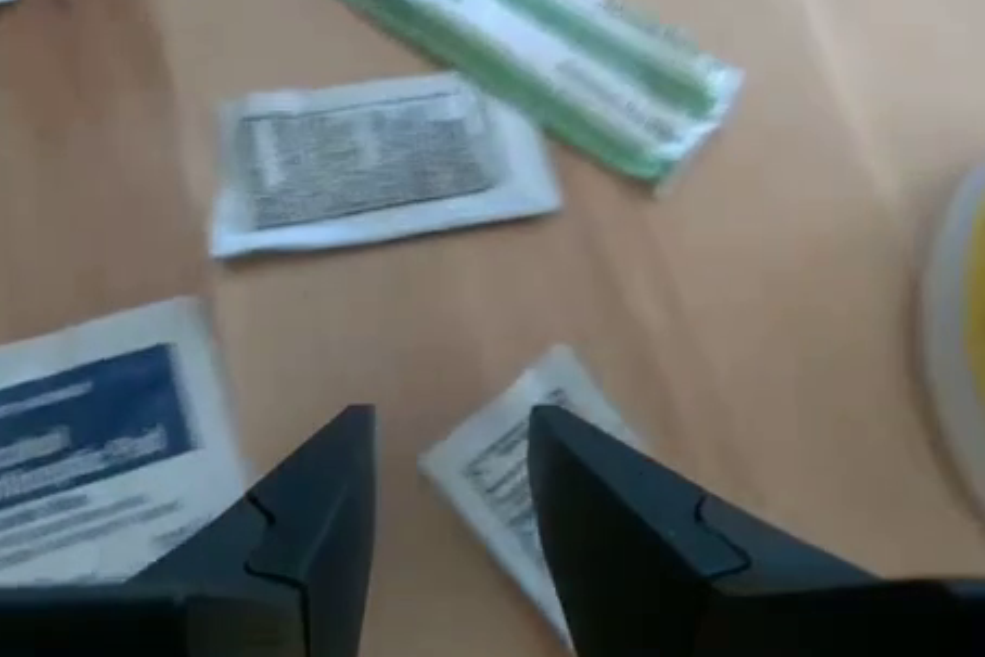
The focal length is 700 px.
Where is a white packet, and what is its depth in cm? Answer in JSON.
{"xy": [389, 159], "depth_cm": 13.2}
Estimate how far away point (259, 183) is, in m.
0.128
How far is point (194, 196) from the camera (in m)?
0.126
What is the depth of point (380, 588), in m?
0.114
